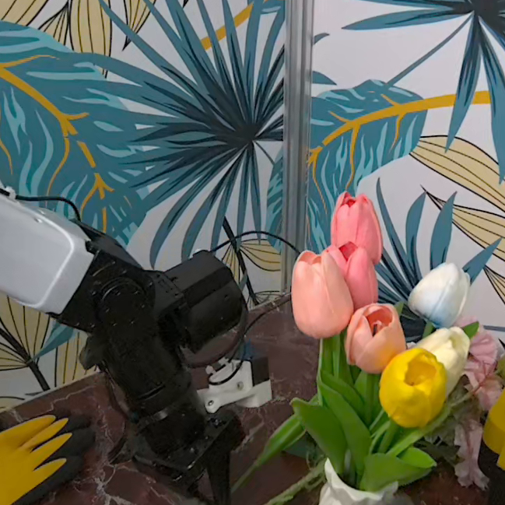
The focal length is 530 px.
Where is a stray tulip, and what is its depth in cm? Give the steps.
Position in the image: (375, 331)
Opposite edges: (345, 338), (405, 338)
Apparent size = 405 - 345 = 60 px
Actual size: about 3.2 cm
Distance from the camera = focal length * actual size / apparent size = 530 * 3.2 / 60 = 28.3 cm
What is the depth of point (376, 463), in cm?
32.5
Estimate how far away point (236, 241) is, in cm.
92.1
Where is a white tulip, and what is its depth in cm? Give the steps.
Position in the image: (437, 299)
Opposite edges: (427, 318), (458, 265)
Apparent size = sqrt((458 - 427)^2 + (318 - 265)^2) = 61 px
Actual size: about 3.9 cm
Distance from the camera = focal length * actual size / apparent size = 530 * 3.9 / 61 = 33.9 cm
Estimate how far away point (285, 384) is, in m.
0.727
